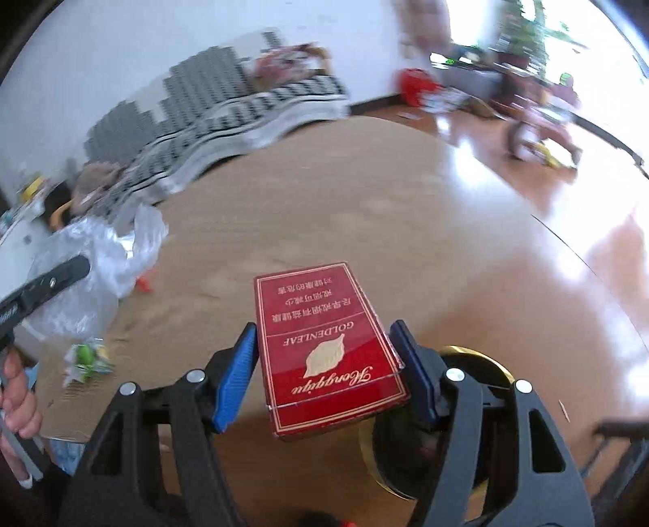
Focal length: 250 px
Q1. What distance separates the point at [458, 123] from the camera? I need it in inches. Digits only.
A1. 54.4

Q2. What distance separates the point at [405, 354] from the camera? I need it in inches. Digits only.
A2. 3.4

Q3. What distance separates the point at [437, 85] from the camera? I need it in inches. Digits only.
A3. 62.0

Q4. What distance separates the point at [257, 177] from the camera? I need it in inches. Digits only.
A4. 16.5

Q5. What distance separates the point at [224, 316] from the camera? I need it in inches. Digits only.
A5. 9.3

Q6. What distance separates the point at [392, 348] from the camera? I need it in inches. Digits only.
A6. 3.6

